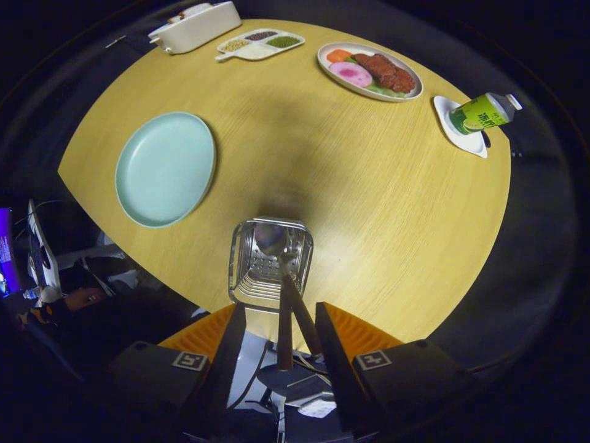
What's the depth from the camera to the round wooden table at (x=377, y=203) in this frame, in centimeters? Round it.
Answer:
28
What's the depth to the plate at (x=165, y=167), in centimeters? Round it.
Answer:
28
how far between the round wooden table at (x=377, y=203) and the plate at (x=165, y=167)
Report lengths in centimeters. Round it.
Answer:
35
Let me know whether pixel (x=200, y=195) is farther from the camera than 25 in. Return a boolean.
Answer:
False
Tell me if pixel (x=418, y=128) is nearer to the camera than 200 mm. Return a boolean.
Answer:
False
